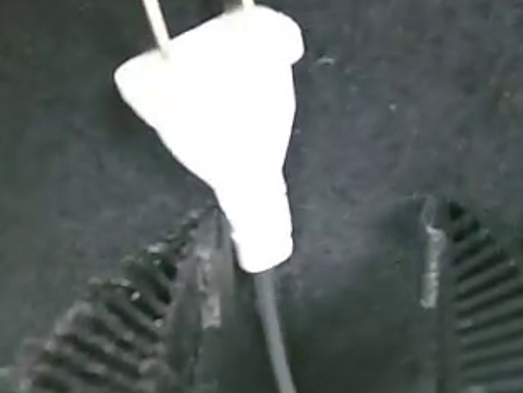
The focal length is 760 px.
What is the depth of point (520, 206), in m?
0.126
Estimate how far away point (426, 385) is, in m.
0.139
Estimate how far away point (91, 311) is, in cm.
10.0
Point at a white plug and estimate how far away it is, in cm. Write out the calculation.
Position in the image: (214, 87)
Endpoints: (163, 138), (303, 50)
Size in pixels = √((303 - 163)² + (138 - 50)²) = 165 px
True size ≈ 2.4 cm
Depth = focal length × true size / size in pixels = 760 × 2.4 / 165 = 11.1 cm
